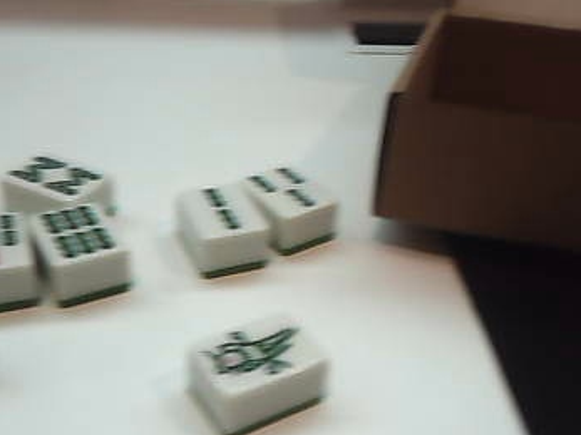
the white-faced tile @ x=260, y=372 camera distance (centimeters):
26.6
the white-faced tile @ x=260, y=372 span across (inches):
1.9
